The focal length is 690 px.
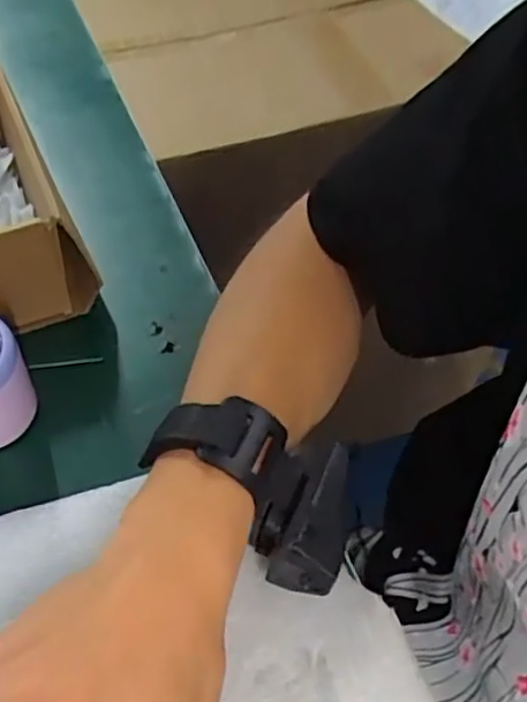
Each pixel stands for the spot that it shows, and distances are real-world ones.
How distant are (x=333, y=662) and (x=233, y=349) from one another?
0.147 m

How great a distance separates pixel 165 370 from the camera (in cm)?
39.5

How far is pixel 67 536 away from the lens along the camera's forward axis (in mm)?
312

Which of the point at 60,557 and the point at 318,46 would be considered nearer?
the point at 60,557

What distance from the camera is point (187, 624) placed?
24.0 cm

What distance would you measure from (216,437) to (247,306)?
3.33 inches

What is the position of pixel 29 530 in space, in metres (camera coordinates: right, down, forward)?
(-0.113, 0.087, 0.311)

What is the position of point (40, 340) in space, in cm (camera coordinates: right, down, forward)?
(-13.5, -0.5, 40.2)

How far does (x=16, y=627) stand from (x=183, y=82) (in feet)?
2.233

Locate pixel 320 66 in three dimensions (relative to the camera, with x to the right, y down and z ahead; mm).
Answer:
(55, -313, 841)

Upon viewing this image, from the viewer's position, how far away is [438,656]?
341mm

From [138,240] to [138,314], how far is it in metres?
0.067

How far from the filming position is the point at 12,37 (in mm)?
623

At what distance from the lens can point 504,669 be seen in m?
0.282

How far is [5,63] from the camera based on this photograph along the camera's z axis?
1.915 feet

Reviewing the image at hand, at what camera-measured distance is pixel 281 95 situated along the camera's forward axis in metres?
0.853

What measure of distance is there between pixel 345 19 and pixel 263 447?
66.9 centimetres

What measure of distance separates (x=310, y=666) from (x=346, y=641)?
0.019 metres

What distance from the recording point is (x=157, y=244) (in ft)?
1.507
